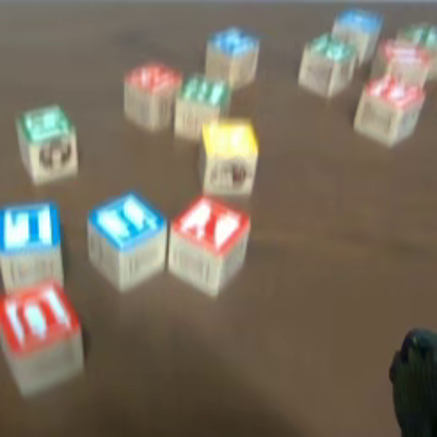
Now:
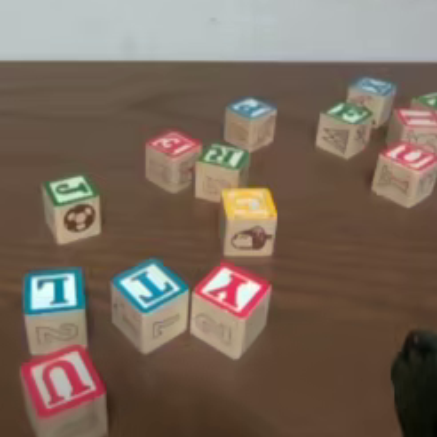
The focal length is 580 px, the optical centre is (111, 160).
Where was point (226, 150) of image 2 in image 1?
[206, 87]
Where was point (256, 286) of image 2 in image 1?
[235, 223]
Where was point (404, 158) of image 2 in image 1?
[387, 96]
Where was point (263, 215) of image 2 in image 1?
[244, 152]
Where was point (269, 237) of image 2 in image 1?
[249, 173]
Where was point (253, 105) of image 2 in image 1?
[235, 42]
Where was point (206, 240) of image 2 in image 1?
[186, 177]
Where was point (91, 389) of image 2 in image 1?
[66, 328]
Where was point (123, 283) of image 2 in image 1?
[100, 221]
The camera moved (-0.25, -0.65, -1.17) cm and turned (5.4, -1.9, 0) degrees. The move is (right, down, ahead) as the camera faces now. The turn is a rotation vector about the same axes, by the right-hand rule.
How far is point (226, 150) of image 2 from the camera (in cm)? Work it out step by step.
Same point in image 1: (206, 87)
Lens distortion: small
Without the rotation = (206, 87) rotated by (-5.4, 1.9, 0) degrees = (225, 142)
Disparity in y = 142 − 150 = -8 px, too small to triangulate
Depth by eye ≈ 40.1 cm
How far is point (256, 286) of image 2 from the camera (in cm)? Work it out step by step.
Same point in image 1: (235, 223)
Lens distortion: small
Without the rotation = (235, 223) rotated by (-5.4, 1.9, 0) degrees = (257, 280)
Disparity in y = 280 − 286 = -6 px, too small to triangulate
Depth by eye ≈ 29.1 cm
